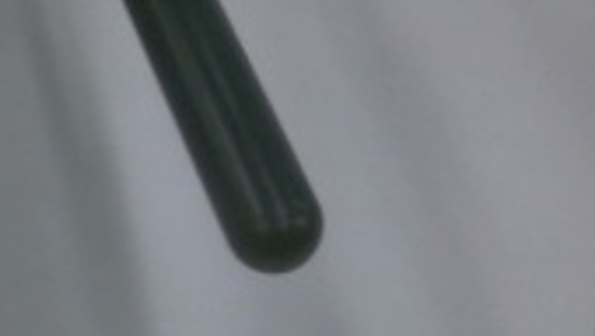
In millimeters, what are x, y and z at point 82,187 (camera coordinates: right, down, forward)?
(-53, 5, 181)

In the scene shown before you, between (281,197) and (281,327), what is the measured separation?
3.78 inches

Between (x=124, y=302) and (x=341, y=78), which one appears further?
(x=341, y=78)

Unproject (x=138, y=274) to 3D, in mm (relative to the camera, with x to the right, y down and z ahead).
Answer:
(-38, 25, 176)

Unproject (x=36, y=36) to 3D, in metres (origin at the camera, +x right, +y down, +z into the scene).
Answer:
(-0.067, -0.034, 0.191)

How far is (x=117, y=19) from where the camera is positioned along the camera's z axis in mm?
195

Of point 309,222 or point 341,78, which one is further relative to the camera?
point 341,78

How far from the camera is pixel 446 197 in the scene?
0.628ft

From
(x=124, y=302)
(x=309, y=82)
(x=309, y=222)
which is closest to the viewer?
(x=309, y=222)

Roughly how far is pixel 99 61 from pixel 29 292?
6.1 centimetres

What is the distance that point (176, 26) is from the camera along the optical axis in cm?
9.8

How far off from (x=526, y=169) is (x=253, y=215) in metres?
0.12

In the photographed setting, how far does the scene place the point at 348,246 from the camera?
0.606 ft

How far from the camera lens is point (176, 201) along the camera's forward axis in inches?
7.20

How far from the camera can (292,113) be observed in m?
0.19

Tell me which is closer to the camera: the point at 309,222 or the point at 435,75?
the point at 309,222

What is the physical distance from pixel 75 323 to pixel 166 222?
0.03 m

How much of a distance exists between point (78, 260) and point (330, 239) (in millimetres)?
61

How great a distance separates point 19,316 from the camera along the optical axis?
17.0 centimetres

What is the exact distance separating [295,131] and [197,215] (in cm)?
3.2

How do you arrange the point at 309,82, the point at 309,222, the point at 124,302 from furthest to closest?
the point at 309,82 > the point at 124,302 > the point at 309,222

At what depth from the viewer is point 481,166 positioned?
0.20 metres

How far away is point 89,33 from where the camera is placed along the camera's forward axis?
193 millimetres
